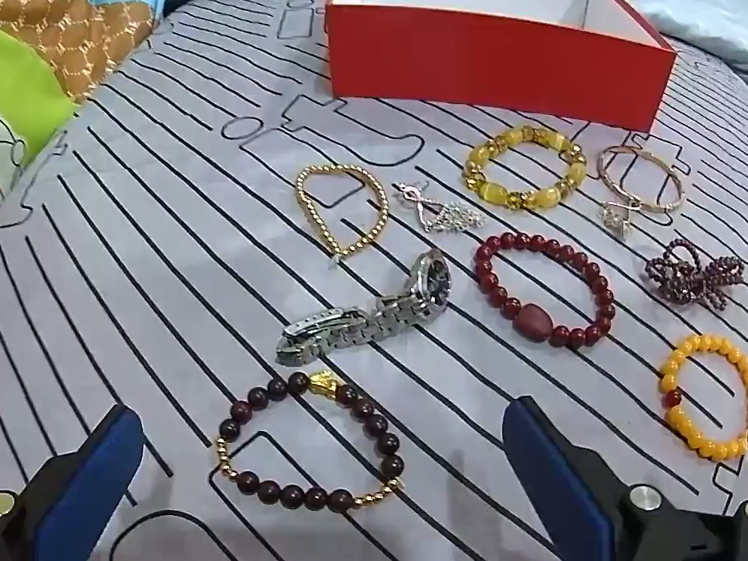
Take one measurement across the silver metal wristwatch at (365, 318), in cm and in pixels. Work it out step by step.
Physical size ≈ 7.7 cm
Opposite edges: (281, 364), (449, 274)
Size in the image = √((449 − 281)² + (364 − 274)²) = 191 px
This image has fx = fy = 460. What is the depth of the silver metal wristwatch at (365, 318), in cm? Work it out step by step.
Depth = focal length × physical size ÷ size in the image = 460 × 7.7 ÷ 191 = 18.5 cm
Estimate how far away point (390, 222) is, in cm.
21.7
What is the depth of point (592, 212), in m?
0.213
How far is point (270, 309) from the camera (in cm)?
19.2
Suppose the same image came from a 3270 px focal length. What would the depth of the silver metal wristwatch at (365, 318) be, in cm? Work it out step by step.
Depth = focal length × physical size ÷ size in the image = 3270 × 7.7 ÷ 191 = 131.8 cm
